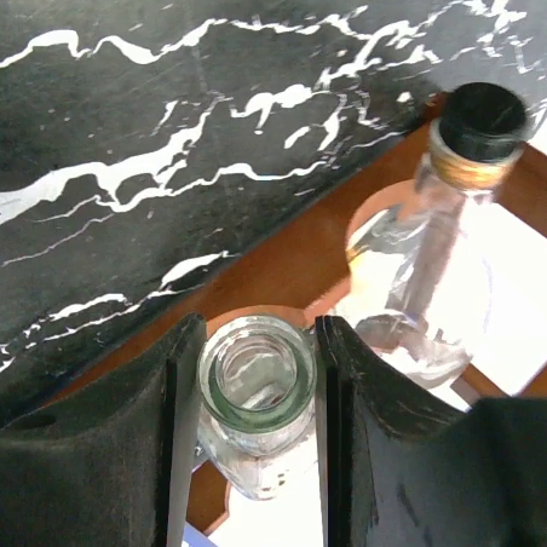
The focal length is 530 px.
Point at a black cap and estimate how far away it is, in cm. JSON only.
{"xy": [483, 122], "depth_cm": 16.7}
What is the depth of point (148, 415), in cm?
7.9
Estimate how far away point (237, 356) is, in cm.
13.8
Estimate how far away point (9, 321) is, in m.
0.155
